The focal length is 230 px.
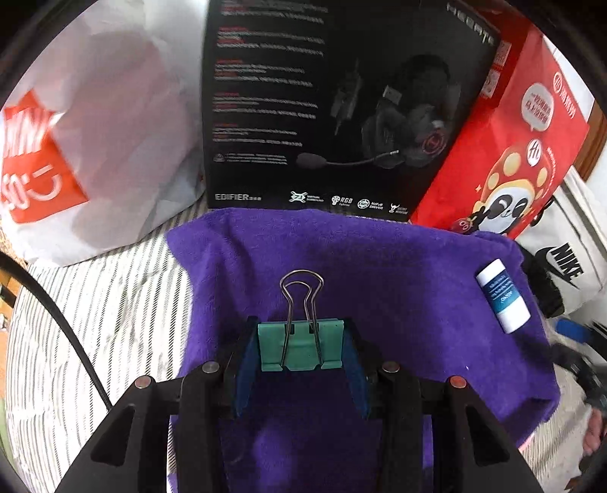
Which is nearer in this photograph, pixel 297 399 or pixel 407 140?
pixel 297 399

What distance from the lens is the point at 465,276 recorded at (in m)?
0.199

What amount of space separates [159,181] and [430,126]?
21.4 cm

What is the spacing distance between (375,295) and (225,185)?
147 millimetres

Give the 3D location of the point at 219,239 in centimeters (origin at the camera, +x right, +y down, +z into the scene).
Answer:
(-4.9, -1.4, 13.5)

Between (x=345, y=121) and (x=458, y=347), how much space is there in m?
0.201

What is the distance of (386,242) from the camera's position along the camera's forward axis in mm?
175

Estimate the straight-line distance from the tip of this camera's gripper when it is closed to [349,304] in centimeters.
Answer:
4.8

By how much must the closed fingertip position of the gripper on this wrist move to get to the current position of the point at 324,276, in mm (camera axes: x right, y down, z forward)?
(18, -25, 36)

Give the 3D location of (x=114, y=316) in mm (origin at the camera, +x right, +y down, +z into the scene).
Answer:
(-135, 39, 127)

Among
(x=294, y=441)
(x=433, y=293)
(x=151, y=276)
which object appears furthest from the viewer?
(x=433, y=293)

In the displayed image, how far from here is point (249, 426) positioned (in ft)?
0.338

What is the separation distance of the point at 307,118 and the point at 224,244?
0.102 meters

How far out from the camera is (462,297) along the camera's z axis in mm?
185

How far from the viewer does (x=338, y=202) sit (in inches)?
8.07

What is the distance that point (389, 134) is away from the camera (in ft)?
0.492

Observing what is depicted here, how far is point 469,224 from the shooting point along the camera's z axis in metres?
0.209

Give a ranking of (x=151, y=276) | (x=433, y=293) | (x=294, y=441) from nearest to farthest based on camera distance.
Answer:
(x=294, y=441) → (x=151, y=276) → (x=433, y=293)

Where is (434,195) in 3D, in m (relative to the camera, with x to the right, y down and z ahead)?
(0.135, -0.068, 0.198)

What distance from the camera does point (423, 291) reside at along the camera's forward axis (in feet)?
0.589

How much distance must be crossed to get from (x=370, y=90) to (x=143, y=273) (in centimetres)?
21.3

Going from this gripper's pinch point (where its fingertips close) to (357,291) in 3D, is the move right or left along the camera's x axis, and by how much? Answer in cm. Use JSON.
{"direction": "right", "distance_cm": 4.3}

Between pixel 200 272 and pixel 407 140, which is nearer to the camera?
pixel 200 272

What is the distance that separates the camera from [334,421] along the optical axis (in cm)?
11.5

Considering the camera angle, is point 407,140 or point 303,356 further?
point 407,140

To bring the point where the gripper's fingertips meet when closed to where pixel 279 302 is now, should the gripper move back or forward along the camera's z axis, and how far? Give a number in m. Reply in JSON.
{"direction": "forward", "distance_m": 0.023}

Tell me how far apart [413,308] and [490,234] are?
157 millimetres
